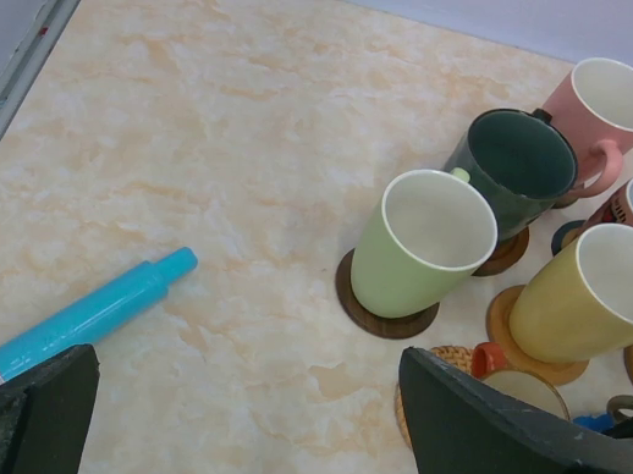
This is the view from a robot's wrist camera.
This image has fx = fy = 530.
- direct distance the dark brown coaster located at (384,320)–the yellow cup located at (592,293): 14.4 centimetres
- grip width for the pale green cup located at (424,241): 7.5 centimetres
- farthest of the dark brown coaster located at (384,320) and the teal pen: the dark brown coaster
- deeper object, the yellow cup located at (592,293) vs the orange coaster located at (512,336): the orange coaster
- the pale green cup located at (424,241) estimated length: 11.6 centimetres
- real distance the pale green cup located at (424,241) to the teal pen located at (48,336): 28.7 centimetres
